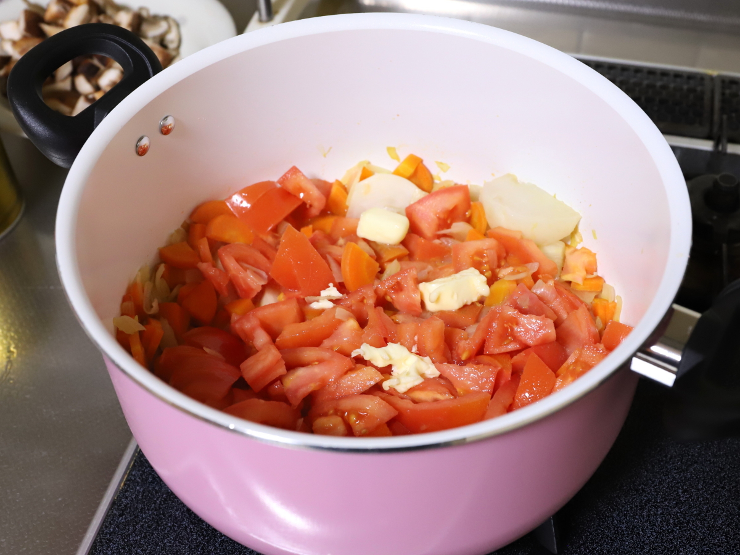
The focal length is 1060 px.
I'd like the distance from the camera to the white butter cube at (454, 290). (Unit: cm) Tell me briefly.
In this image, the depth of the white butter cube at (454, 290) is roughly 47.3 centimeters.
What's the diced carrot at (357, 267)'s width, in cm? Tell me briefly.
Measured across, the diced carrot at (357, 267) comes to 1.7 centimeters.
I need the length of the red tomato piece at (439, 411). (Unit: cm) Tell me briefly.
The object referred to as the red tomato piece at (439, 411) is roughly 4.1 centimeters long.
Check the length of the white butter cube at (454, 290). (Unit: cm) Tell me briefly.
The estimate for the length of the white butter cube at (454, 290) is 2.9 centimeters.
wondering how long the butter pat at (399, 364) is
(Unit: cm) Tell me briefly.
At full length, the butter pat at (399, 364) measures close to 3.5 centimeters.
